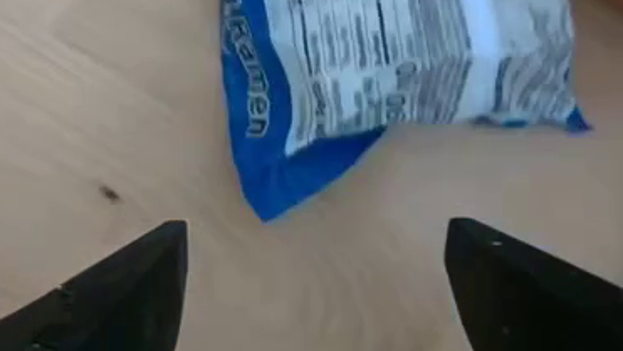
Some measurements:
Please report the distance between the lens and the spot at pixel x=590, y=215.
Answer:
20.5 cm.
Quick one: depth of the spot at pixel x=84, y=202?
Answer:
16.8 cm.
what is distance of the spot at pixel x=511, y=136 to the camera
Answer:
19.5 cm.
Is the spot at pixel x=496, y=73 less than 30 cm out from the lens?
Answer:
Yes.
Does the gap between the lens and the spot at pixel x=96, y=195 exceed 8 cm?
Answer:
Yes.
